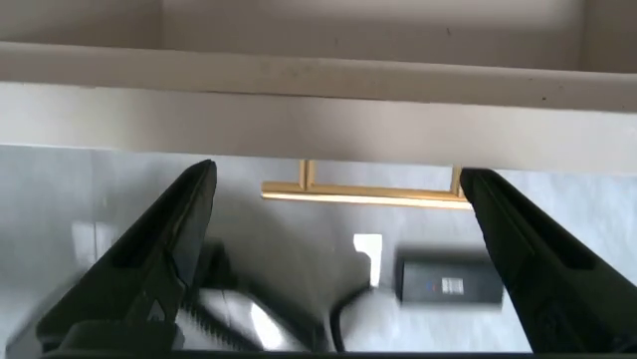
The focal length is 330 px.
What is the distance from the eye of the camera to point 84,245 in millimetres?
683

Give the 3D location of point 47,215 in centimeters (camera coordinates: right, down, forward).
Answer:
(-56.1, 7.5, 66.5)

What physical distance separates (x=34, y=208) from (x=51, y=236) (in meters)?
0.067

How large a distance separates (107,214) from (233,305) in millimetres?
400

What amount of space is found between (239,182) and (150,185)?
178mm

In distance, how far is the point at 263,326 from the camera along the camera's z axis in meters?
0.432

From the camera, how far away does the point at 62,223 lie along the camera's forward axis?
66.4 cm

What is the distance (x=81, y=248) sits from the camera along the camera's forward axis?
68.6cm

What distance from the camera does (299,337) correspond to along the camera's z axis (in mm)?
443

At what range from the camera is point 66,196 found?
2.161 feet

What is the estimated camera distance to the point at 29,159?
2.135 feet

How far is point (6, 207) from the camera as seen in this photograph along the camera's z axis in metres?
0.667

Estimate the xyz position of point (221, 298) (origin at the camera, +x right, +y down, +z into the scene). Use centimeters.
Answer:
(-12.9, 16.0, 43.3)

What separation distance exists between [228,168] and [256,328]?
1.060ft

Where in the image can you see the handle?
(363,191)
